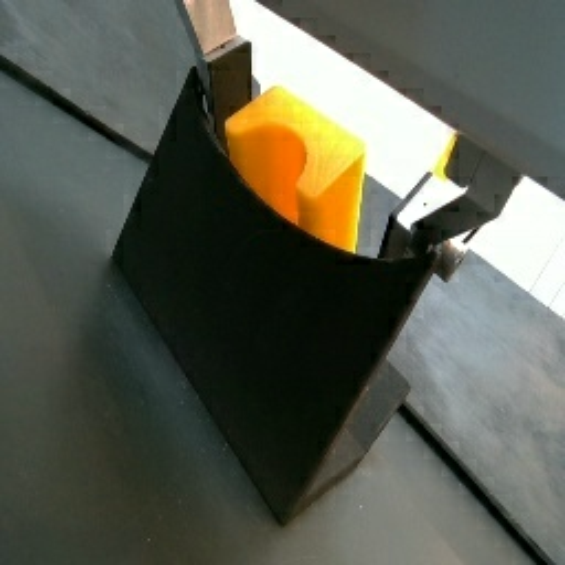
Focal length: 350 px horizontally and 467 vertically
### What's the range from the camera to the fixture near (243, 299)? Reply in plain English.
The depth of the fixture near (243, 299) is 12 cm.

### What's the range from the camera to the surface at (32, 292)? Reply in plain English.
The depth of the surface at (32, 292) is 11 cm.

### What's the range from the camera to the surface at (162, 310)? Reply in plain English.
The depth of the surface at (162, 310) is 14 cm.

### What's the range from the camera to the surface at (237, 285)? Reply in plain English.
The depth of the surface at (237, 285) is 12 cm.

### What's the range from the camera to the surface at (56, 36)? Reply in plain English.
The depth of the surface at (56, 36) is 30 cm.

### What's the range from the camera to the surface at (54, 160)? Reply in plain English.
The depth of the surface at (54, 160) is 21 cm.

